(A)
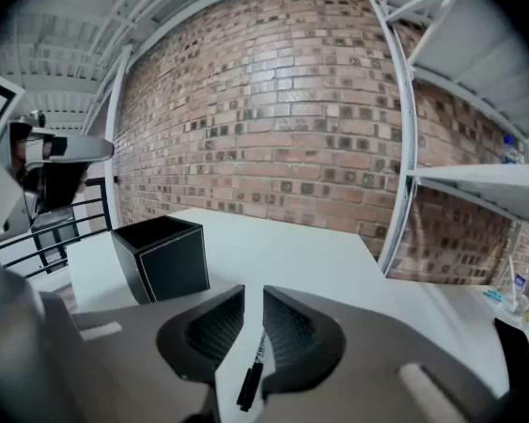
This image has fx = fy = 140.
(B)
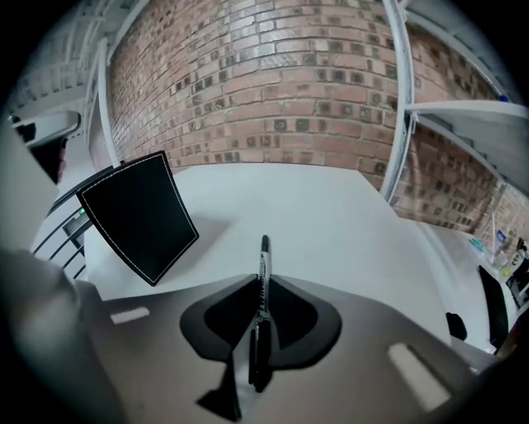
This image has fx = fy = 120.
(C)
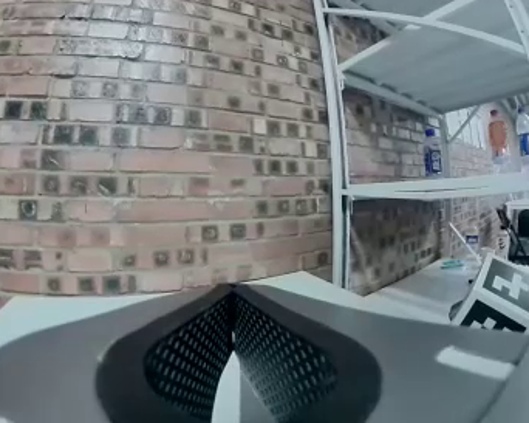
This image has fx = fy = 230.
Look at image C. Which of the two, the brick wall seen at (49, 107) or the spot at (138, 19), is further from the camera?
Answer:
spot at (138, 19)
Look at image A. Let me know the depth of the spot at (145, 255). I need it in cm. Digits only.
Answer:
9.8
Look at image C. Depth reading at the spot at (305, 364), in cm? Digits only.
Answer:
7.1
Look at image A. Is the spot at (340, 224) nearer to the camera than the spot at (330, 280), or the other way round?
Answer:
spot at (330, 280)
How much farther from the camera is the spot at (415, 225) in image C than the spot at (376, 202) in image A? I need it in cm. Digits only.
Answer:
69.9
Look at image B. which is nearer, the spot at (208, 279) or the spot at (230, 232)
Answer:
spot at (208, 279)
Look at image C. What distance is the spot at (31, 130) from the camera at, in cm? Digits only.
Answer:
36.8
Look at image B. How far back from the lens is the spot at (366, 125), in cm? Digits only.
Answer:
30.4
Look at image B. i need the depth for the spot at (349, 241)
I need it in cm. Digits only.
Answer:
15.1
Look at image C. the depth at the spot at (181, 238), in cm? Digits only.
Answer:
57.1
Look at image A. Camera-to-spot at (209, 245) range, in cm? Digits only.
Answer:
36.3
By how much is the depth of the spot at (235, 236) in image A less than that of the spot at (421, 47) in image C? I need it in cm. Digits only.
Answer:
14.0
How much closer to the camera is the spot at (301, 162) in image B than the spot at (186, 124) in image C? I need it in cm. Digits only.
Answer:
9.6
